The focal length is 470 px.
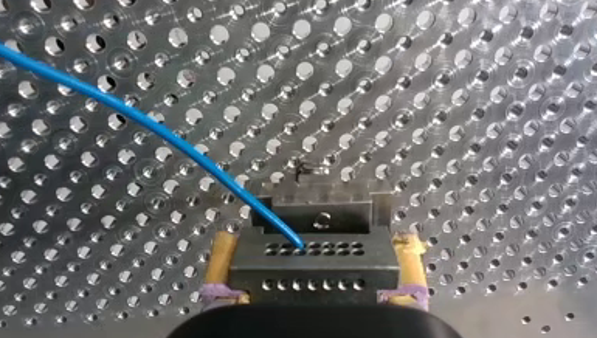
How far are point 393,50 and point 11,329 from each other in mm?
297

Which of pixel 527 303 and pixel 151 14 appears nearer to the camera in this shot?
pixel 151 14

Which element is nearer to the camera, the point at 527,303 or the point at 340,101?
the point at 340,101

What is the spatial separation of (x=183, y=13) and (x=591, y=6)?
200 mm

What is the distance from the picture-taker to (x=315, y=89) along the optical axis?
0.244 m

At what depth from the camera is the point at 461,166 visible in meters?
0.266

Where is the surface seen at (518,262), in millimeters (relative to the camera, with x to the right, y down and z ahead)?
(141, 60, 296)

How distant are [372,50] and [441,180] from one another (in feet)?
0.285

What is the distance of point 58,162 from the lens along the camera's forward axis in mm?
262

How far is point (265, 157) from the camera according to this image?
0.260 meters

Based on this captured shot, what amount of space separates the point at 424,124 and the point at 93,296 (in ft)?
0.750

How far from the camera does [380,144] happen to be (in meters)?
0.259

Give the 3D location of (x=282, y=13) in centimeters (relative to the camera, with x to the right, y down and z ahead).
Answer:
(-0.7, -7.5, 22.9)

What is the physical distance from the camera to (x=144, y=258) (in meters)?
0.286

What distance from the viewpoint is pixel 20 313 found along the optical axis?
0.303 metres

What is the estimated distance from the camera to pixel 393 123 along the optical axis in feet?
0.833

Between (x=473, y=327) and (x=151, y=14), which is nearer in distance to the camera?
(x=151, y=14)

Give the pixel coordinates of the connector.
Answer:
(314, 275)
